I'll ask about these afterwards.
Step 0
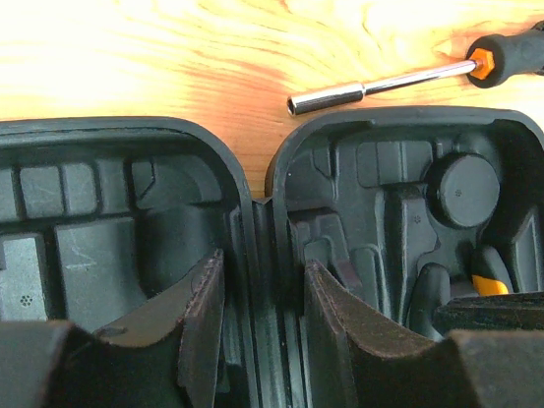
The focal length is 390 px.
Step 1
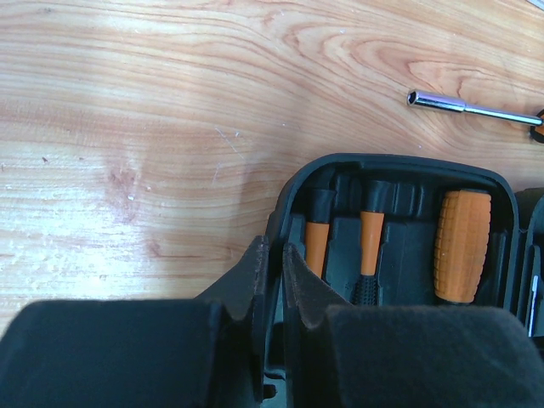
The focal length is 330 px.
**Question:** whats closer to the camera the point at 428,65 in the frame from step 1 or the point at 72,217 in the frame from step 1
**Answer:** point at 72,217 in the frame from step 1

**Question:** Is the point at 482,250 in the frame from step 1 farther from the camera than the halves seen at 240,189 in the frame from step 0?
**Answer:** yep

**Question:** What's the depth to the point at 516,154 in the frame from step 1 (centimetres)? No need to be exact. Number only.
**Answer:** 23

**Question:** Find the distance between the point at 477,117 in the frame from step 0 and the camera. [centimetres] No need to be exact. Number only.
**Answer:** 17

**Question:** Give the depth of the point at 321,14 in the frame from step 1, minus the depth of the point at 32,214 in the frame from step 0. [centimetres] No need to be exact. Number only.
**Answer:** 4

